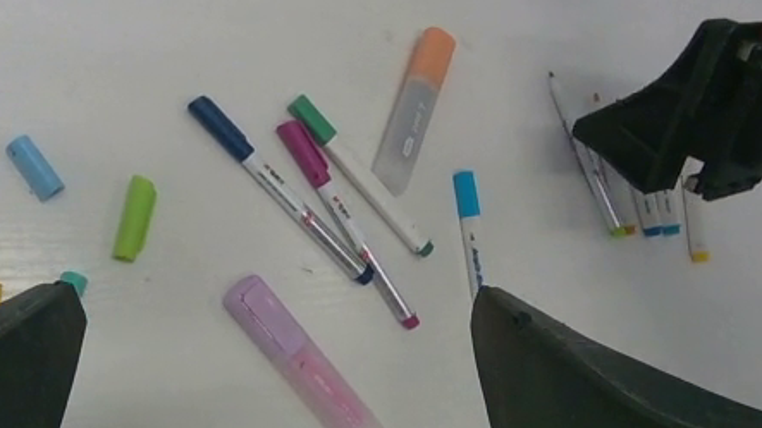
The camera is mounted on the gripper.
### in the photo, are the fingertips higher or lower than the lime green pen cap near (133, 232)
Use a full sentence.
The fingertips are lower in the photo.

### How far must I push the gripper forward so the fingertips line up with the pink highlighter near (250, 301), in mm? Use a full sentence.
The gripper's remaining advance to be level with the pink highlighter near (250, 301) is 101 mm.

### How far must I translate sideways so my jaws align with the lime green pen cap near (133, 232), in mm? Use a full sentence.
To be in line with the lime green pen cap near (133, 232), the fingertips should slide 75 mm to the left.

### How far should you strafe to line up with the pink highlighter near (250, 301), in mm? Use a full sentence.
Relative to the jaws, the side-to-side position of the pink highlighter near (250, 301) is 19 mm to the left.

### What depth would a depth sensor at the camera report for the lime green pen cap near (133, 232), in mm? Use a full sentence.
The camera sees the lime green pen cap near (133, 232) at a depth of 327 mm.

